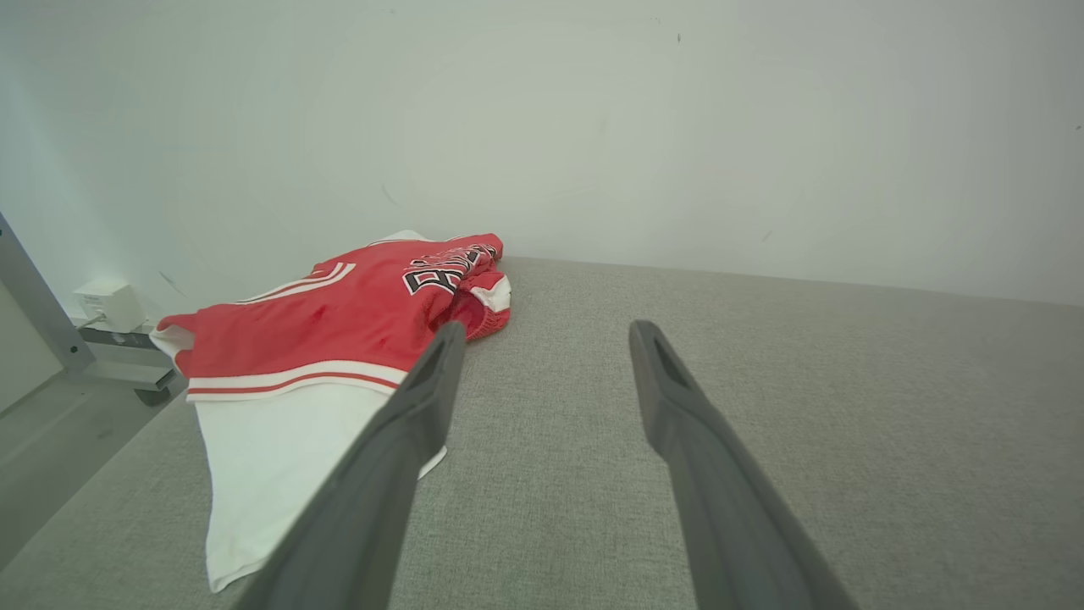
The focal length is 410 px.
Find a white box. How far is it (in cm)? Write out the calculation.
Location: (106, 303)
Opposite edges: (95, 280), (121, 332)
Apparent size = √((121 - 95)² + (332 - 280)²) = 58 px
Real size ≈ 11.6 cm
Distance from the camera = focal length · real size / apparent size = 410 · 11.6 / 58 = 82.0 cm
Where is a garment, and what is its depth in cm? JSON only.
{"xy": [322, 338], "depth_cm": 30.5}
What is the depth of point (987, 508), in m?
0.231
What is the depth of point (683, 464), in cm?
7.6
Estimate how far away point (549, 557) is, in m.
0.213
